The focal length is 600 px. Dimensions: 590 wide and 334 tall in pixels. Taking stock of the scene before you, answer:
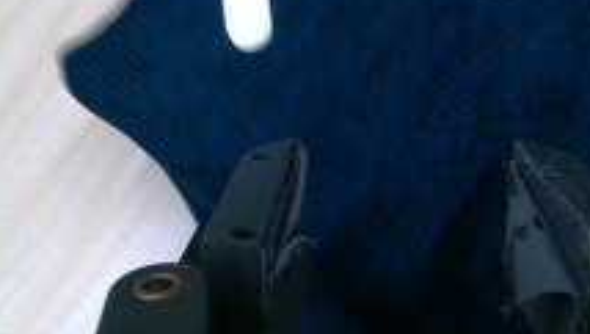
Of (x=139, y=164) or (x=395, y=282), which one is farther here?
(x=139, y=164)

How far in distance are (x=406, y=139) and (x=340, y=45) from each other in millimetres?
31

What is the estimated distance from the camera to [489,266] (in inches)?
4.74

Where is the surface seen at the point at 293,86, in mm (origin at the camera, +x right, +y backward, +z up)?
(0, -149, 20)

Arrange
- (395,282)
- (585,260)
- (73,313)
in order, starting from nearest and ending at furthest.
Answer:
(585,260)
(395,282)
(73,313)

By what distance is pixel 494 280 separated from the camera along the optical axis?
0.119 meters

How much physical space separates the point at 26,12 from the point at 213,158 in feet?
0.377

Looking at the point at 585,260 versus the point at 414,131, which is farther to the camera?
the point at 414,131

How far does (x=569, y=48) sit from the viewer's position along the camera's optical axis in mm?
135

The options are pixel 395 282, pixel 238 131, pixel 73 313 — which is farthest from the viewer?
pixel 73 313

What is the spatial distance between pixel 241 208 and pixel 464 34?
0.092 m

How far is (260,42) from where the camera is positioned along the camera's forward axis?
0.155m

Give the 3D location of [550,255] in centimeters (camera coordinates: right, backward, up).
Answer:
(3.6, -8.2, -1.3)

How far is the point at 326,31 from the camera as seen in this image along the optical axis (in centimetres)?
15.4

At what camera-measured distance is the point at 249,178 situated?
0.090 meters

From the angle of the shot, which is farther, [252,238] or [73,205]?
[73,205]

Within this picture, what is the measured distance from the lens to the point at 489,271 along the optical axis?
12.0cm

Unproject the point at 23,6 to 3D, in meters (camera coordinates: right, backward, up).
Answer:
(-0.093, -0.217, 0.056)

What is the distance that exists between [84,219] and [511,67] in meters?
0.124

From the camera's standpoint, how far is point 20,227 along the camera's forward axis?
183 millimetres

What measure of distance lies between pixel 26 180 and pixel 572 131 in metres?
0.155

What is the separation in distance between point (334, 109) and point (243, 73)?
2.5 centimetres

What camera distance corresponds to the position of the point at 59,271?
0.174m
